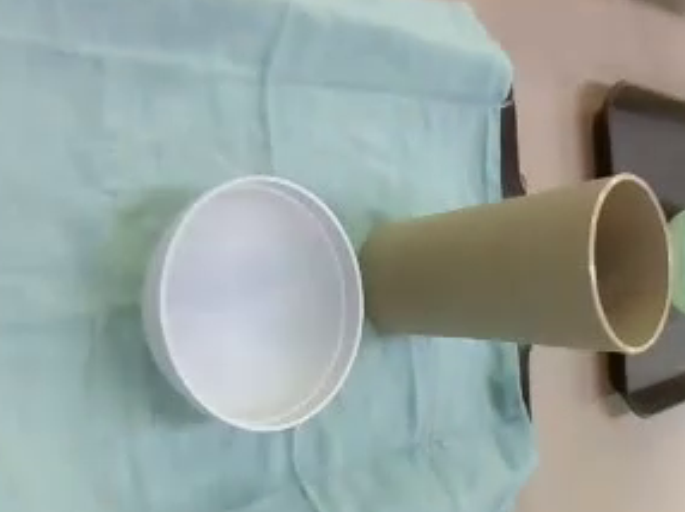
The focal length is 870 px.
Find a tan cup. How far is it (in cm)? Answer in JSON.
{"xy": [561, 266], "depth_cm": 39.3}
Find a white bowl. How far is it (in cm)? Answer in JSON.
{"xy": [252, 295], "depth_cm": 43.0}
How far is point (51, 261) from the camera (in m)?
0.354
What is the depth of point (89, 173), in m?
0.366
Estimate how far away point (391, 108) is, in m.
0.545
